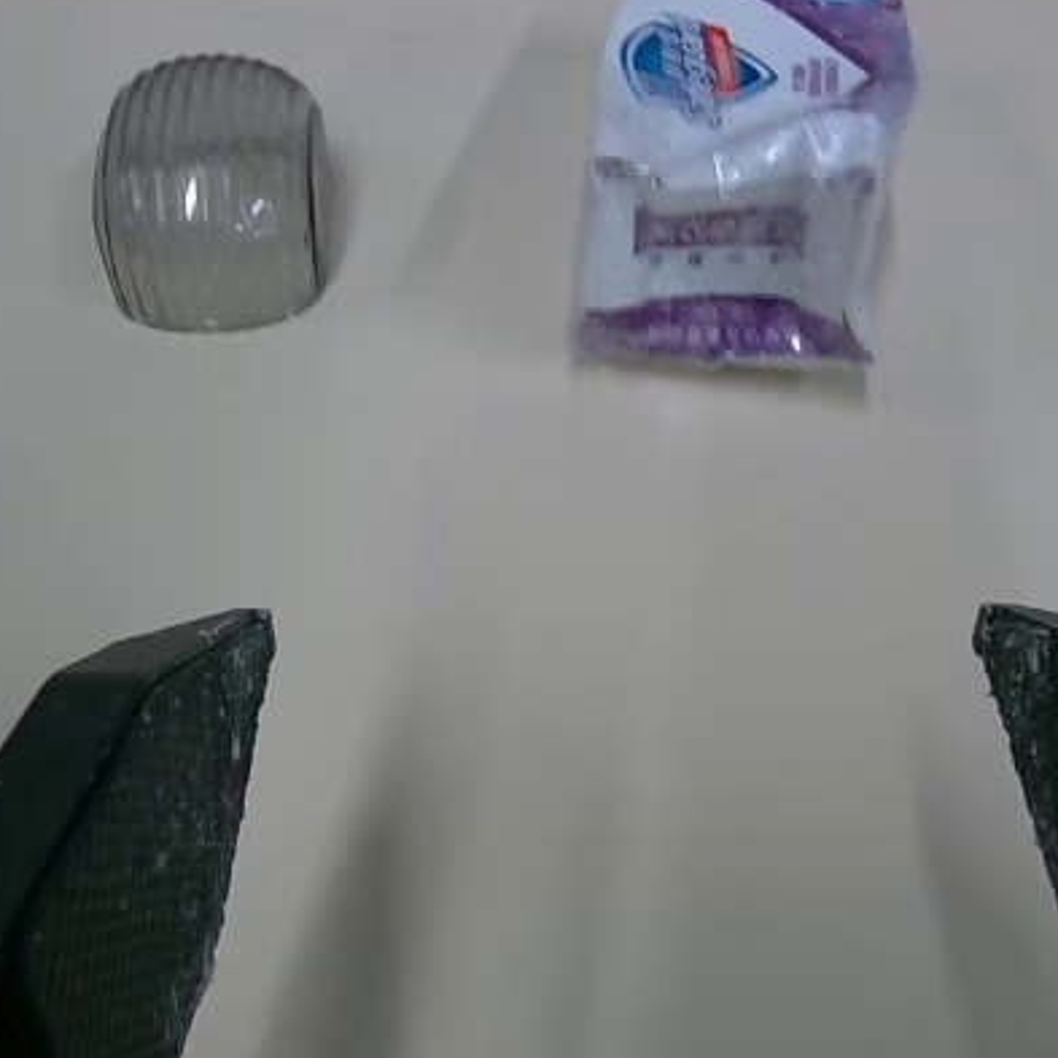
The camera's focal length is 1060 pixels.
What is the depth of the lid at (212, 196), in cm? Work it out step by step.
True size: about 5.5 cm
Edges: (212, 55), (212, 332)
Size in pixels = 332 - 55 = 277 px
Distance = focal length * true size / size in pixels = 1060 * 5.5 / 277 = 21.0 cm
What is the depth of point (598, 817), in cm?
14.6
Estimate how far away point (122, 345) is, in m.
0.21
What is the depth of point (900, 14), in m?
0.19
